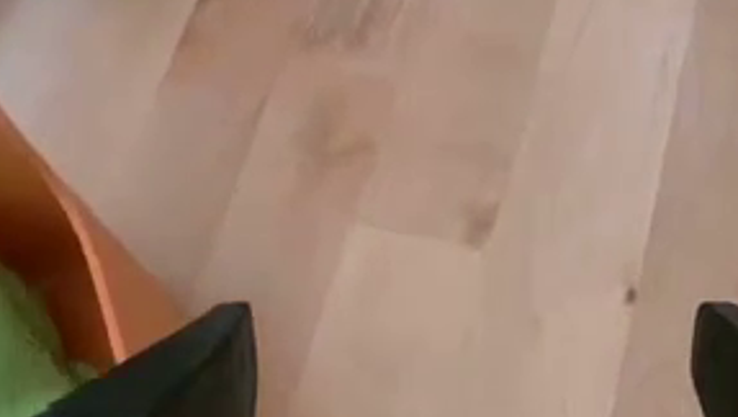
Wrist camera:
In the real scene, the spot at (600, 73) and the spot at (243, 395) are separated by 0.210 m, point to point.
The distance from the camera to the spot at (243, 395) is 0.100 m.
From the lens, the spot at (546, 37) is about 0.288 m away.
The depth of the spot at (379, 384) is 0.253 m.
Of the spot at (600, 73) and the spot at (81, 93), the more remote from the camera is the spot at (81, 93).
